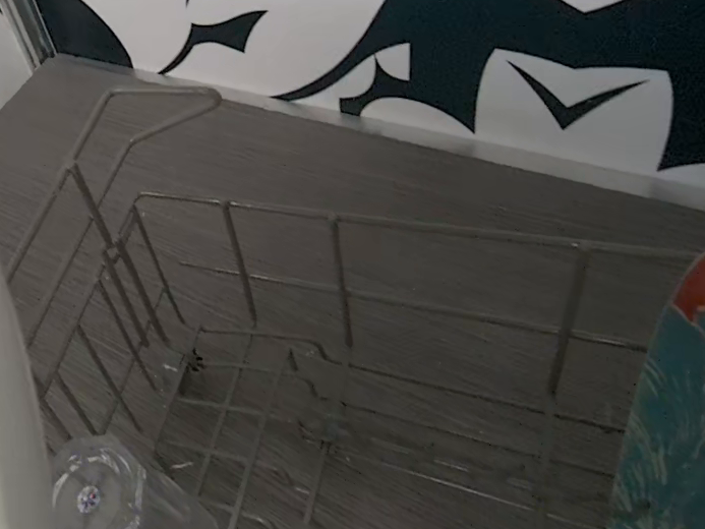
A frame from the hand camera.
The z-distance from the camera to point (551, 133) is 637 mm.
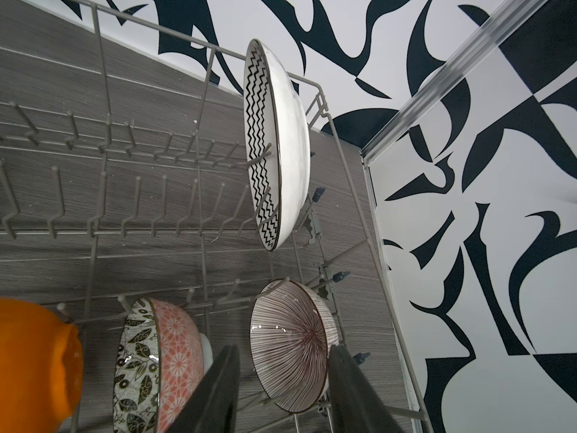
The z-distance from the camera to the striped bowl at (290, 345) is 261 mm.
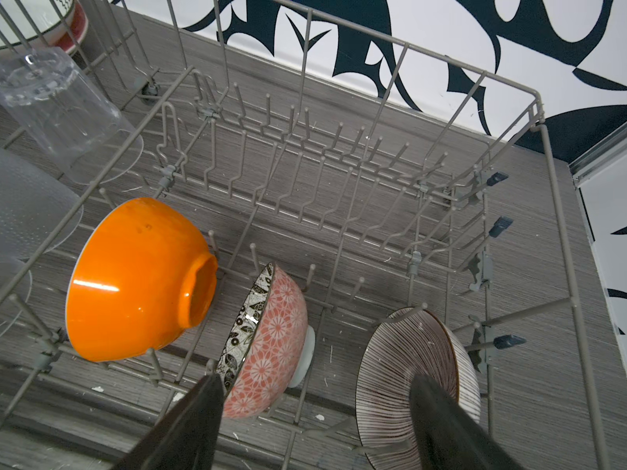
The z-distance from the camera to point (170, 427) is 67 mm.
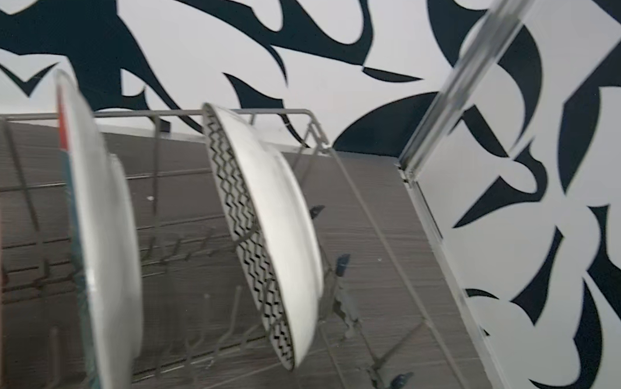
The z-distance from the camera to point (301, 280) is 237 mm.
